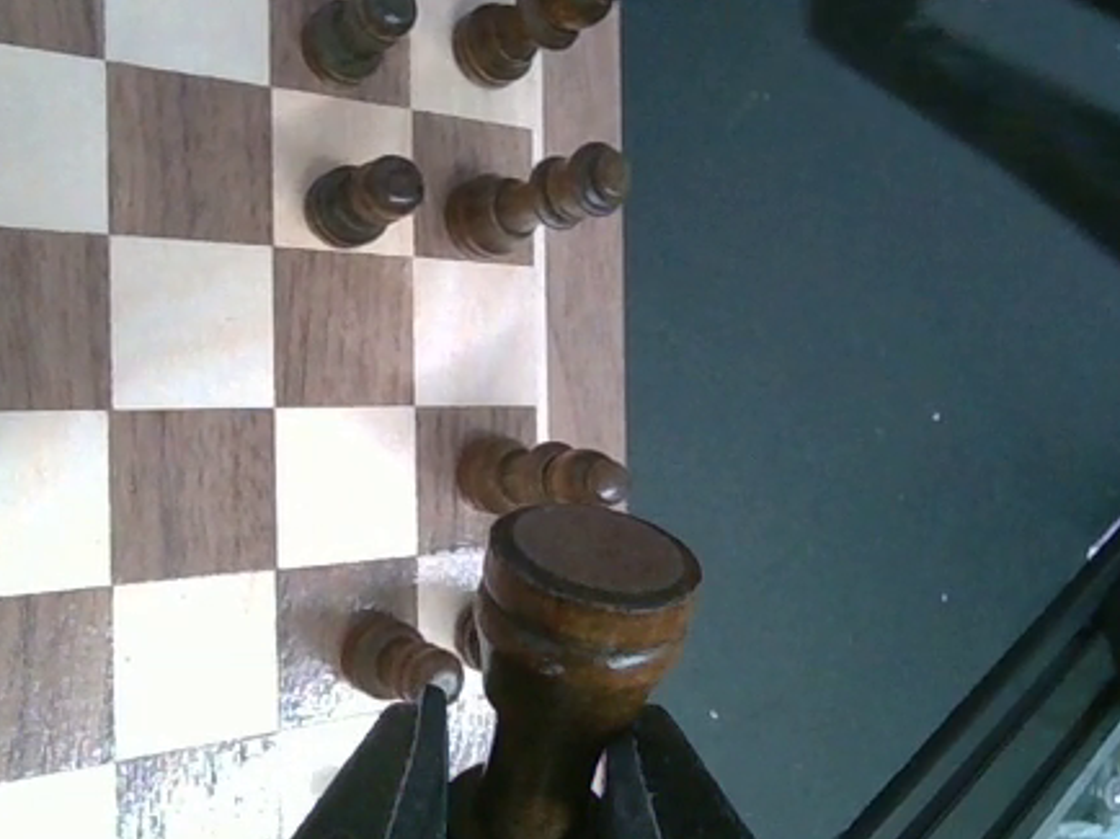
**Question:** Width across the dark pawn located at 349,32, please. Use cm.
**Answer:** approx. 1.3 centimeters

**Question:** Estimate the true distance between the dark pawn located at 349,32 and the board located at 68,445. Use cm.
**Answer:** approx. 8.9 centimeters

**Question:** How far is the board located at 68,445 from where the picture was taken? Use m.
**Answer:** approx. 0.172 meters

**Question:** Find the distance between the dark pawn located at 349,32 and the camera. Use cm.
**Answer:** approx. 18.5 centimeters

